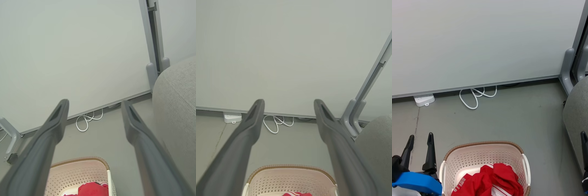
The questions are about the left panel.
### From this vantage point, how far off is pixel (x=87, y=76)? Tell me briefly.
From the viewpoint of this photo, pixel (x=87, y=76) is 0.718m away.

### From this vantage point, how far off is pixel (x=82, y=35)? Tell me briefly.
From the viewpoint of this photo, pixel (x=82, y=35) is 0.605m away.

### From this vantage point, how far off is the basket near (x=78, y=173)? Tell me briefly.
From the viewpoint of this photo, the basket near (x=78, y=173) is 0.520m away.

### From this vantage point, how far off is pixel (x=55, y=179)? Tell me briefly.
From the viewpoint of this photo, pixel (x=55, y=179) is 0.526m away.

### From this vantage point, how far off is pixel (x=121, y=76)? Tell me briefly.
From the viewpoint of this photo, pixel (x=121, y=76) is 0.730m away.

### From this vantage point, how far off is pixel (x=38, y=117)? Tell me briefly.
From the viewpoint of this photo, pixel (x=38, y=117) is 0.860m away.

